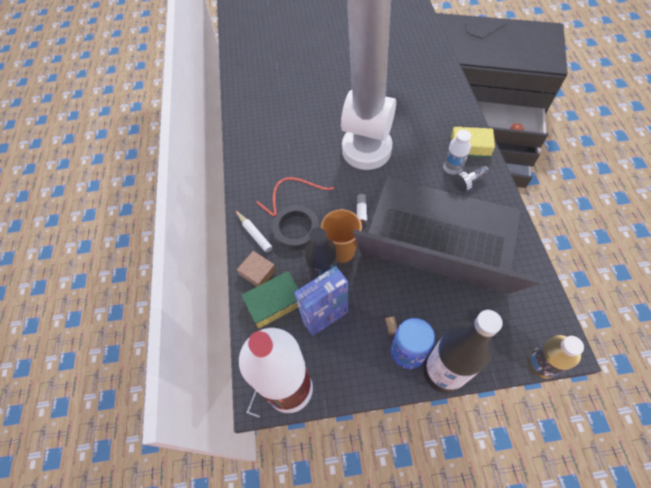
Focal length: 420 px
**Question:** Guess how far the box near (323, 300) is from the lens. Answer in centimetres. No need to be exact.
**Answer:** Seen from the camera, the box near (323, 300) lies at a depth of 73 centimetres.

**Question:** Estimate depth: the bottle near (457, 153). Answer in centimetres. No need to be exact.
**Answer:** Along the camera's viewing axis, the bottle near (457, 153) is 97 centimetres out.

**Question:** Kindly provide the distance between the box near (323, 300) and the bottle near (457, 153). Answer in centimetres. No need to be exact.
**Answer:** The 3D distance between the box near (323, 300) and the bottle near (457, 153) comes to 49 centimetres.

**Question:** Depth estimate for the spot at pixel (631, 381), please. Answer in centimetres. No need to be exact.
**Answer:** Looking through the camera, the spot at pixel (631, 381) is about 145 centimetres away.

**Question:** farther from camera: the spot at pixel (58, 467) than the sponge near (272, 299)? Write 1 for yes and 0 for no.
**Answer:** 1

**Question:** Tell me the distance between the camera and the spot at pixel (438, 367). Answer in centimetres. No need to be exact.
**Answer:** Seen from the camera, the spot at pixel (438, 367) lies at a depth of 70 centimetres.

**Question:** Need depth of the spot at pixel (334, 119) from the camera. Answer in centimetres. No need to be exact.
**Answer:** Relative to the camera, the spot at pixel (334, 119) sits at a depth of 114 centimetres.

